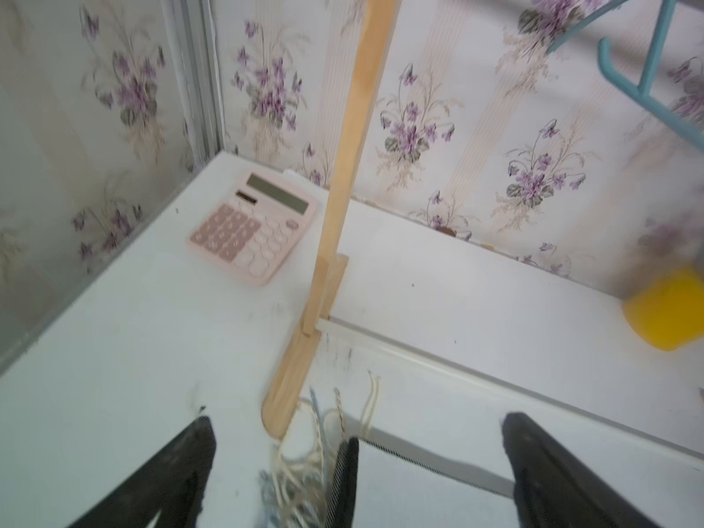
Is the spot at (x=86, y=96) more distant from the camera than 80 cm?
No
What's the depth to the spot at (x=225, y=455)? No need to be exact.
Approximately 27 cm
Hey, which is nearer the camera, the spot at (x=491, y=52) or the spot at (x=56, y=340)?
The spot at (x=56, y=340)
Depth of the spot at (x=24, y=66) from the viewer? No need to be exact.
Approximately 27 cm
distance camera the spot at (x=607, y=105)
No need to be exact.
Approximately 36 cm
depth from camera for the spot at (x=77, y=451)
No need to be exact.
Approximately 25 cm
